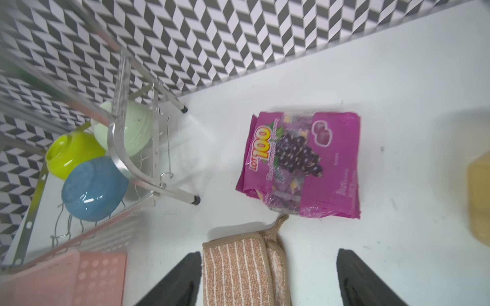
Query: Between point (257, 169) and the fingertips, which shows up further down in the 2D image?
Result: The fingertips.
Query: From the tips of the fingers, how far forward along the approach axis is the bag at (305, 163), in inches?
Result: 5.3 in.
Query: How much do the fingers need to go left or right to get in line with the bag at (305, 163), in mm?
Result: Right: 62 mm.
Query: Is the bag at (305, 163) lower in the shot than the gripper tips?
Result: No.
